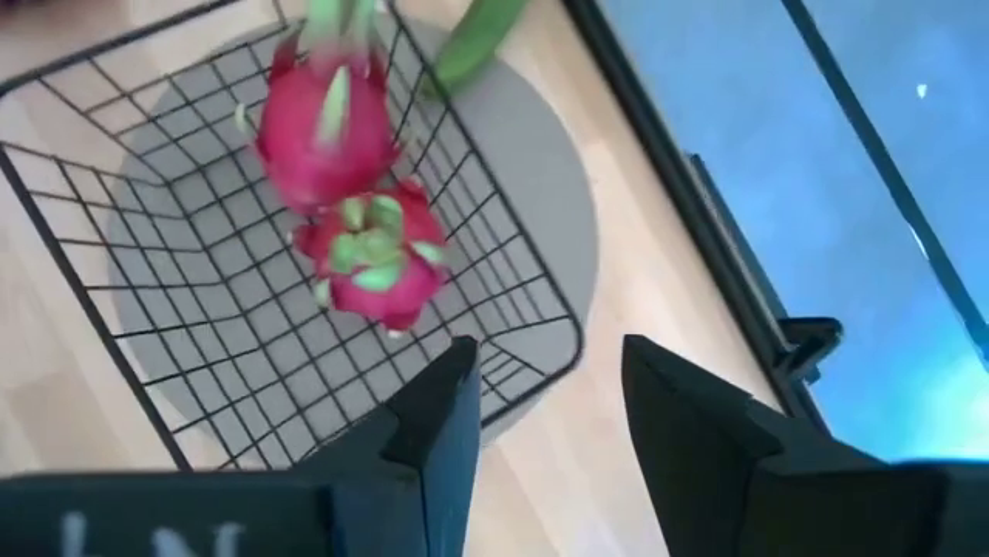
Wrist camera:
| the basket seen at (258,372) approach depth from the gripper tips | 8.8 in. |
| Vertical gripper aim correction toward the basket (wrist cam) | Down. |
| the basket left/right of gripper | Left. |
